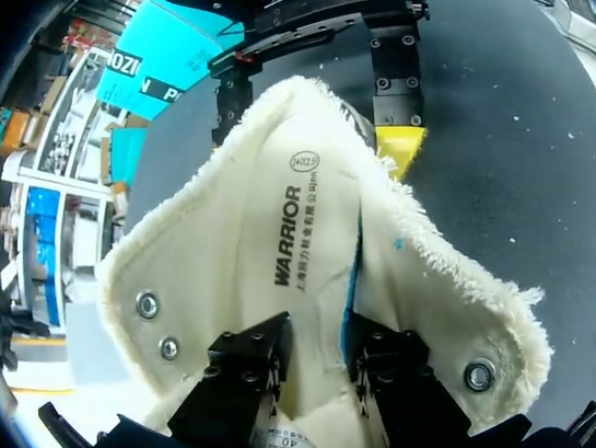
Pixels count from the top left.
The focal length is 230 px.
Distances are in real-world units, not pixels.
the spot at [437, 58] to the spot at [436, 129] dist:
6.3 cm
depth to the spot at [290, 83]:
10.6 cm
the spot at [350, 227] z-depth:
10.2 cm
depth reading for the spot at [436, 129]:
10.4 cm
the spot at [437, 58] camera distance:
10.5 cm
